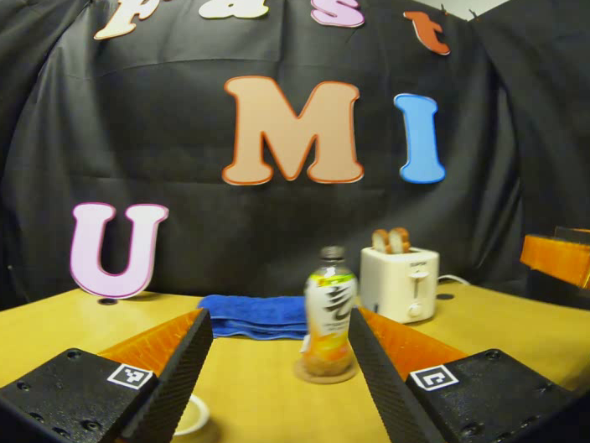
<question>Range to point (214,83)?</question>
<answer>The z-distance from the camera to point (214,83) is 64.1 centimetres.</answer>
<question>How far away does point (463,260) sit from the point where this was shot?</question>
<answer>The depth of point (463,260) is 80.1 centimetres.</answer>
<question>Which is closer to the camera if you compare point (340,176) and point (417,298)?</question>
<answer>The nearer to the camera, of point (340,176) and point (417,298), is point (417,298).</answer>
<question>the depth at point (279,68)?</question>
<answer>From the lens, point (279,68) is about 67.1 centimetres away.</answer>
